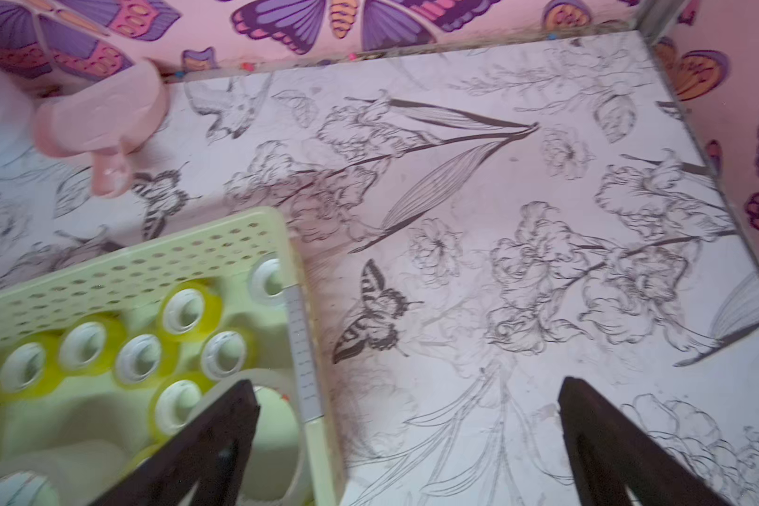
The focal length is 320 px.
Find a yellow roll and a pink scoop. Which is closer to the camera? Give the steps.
Yellow roll: at (190, 309), depth ≈ 30.1 cm
Pink scoop: at (100, 123), depth ≈ 38.3 cm
Compare the depths: 30.1 < 38.3
Answer: yellow roll
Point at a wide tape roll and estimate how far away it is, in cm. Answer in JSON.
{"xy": [269, 379], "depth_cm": 23.3}
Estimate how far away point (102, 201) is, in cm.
34.9
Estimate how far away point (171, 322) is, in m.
0.285
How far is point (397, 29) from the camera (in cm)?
41.6
